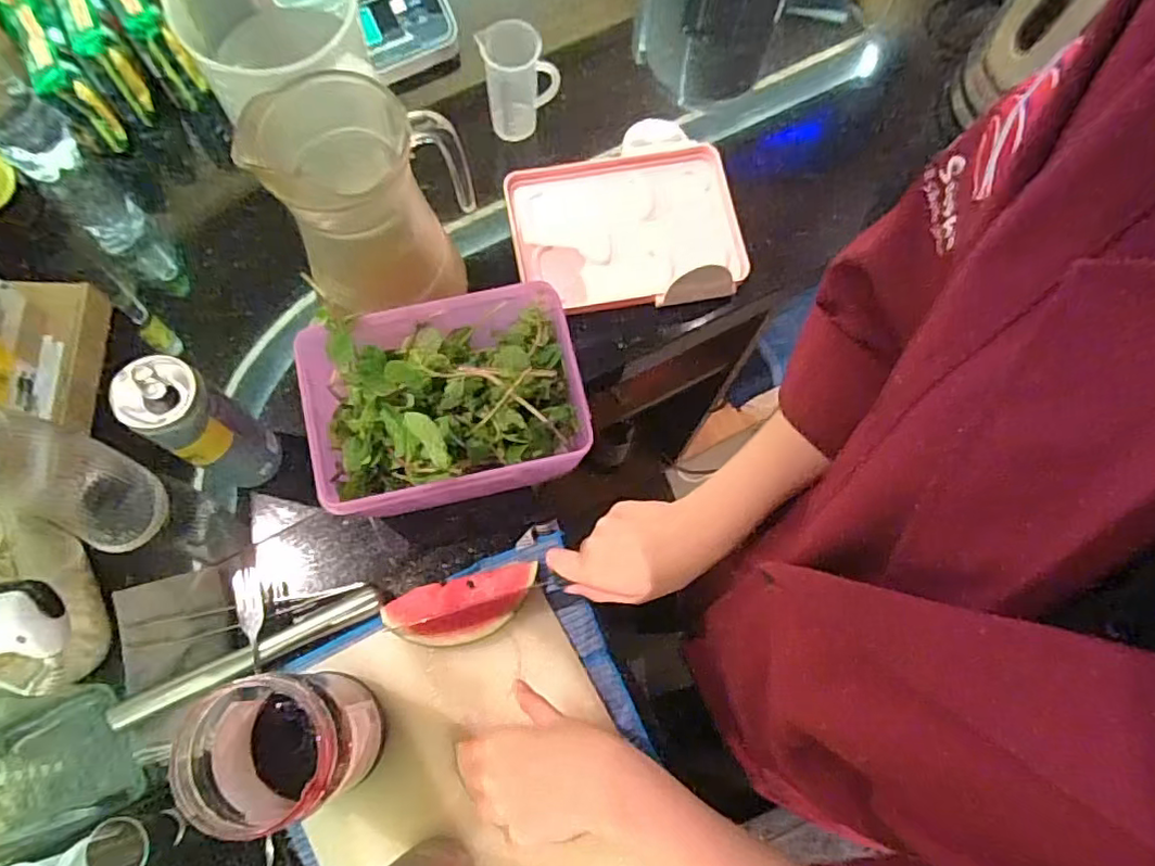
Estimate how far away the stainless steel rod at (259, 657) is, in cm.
50.6
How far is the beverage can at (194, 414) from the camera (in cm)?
48.1
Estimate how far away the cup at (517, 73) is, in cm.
59.0
